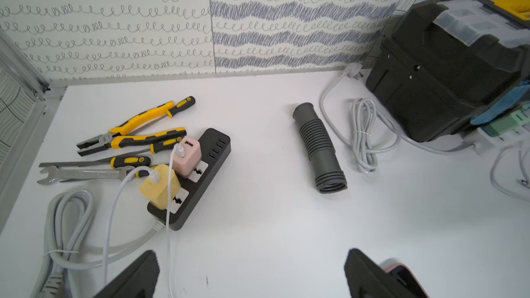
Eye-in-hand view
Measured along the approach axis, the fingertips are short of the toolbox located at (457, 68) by 27.2 cm.
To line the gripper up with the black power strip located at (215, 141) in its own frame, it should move 6.3 cm to the left and 5.7 cm down.
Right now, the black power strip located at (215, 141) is 26.1 cm from the gripper tips.
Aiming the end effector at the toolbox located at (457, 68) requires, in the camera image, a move up.
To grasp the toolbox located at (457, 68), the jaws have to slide right.
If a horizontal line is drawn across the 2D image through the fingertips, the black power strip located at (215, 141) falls above it.
